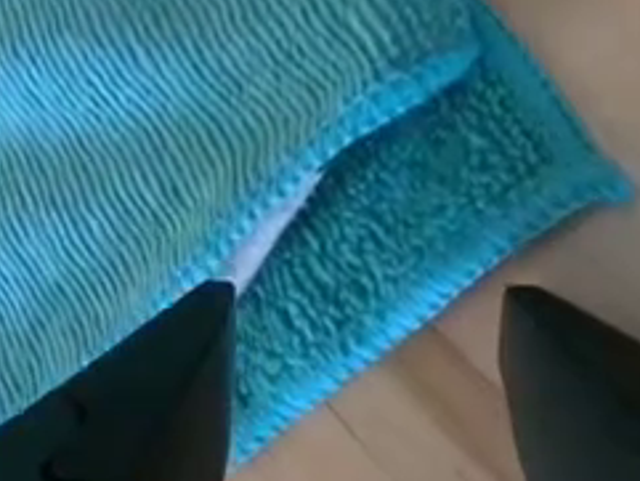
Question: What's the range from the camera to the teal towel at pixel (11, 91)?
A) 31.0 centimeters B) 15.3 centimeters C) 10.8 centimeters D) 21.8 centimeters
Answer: B

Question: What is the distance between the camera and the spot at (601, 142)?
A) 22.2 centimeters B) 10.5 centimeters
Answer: B

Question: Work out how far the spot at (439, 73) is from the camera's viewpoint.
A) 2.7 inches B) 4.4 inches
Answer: B

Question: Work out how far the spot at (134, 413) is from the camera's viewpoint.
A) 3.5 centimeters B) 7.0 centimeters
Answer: B

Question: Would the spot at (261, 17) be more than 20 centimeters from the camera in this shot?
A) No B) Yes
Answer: A

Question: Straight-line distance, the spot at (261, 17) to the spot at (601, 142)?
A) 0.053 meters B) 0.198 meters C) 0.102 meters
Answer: A

